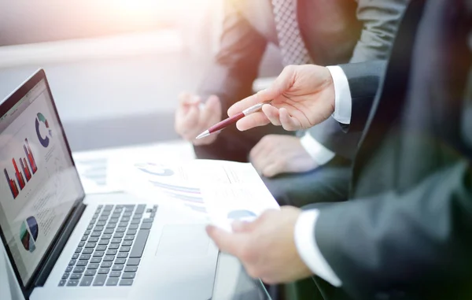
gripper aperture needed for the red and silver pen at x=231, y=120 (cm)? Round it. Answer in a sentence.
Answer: I'd put it at 1 cm.
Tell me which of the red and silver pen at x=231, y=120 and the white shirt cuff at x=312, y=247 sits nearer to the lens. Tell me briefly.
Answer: The white shirt cuff, by the look of it.
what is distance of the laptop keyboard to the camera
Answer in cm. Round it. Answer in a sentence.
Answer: I'd estimate 96 cm.
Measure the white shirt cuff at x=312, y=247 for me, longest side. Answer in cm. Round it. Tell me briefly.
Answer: Somewhere around 9 cm.
